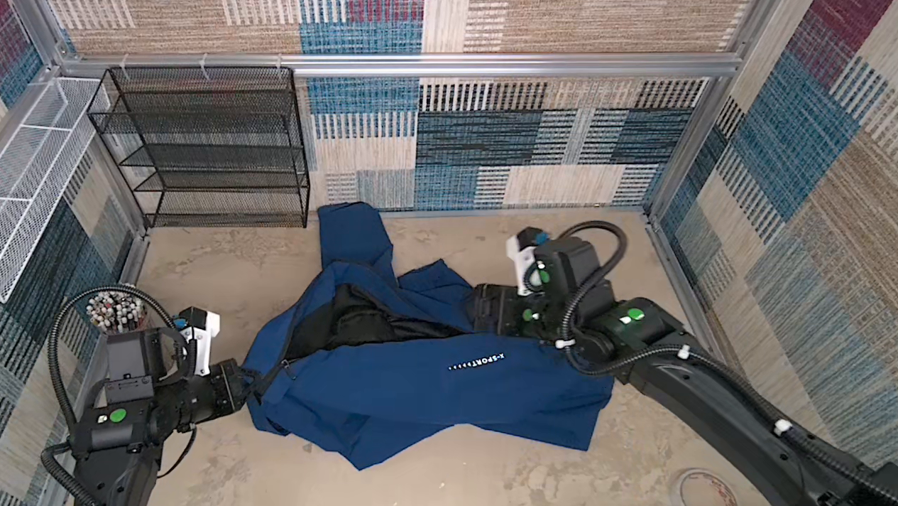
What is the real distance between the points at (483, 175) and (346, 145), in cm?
31.3
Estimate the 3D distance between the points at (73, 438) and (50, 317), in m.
0.481
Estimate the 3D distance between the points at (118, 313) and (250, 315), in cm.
26.4
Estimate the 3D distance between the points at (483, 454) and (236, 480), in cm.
40.6
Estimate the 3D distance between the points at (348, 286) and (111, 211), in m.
0.562
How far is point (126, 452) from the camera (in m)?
0.511
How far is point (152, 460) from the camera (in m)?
0.535
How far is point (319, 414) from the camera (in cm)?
87.6
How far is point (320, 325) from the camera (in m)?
0.928
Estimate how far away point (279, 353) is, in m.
0.813
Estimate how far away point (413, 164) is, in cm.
116.8
